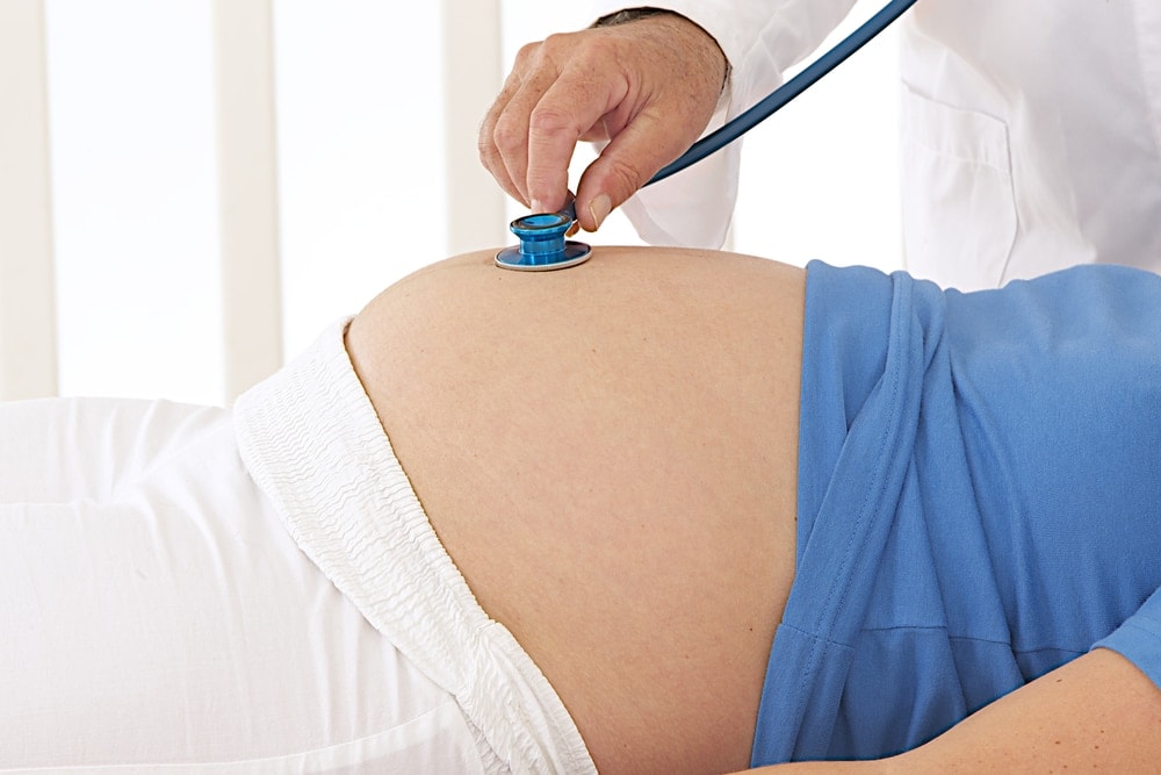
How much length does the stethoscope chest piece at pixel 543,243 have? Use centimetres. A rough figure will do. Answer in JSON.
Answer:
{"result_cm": 4}
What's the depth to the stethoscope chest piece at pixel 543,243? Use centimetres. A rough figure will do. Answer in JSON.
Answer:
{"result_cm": 94}
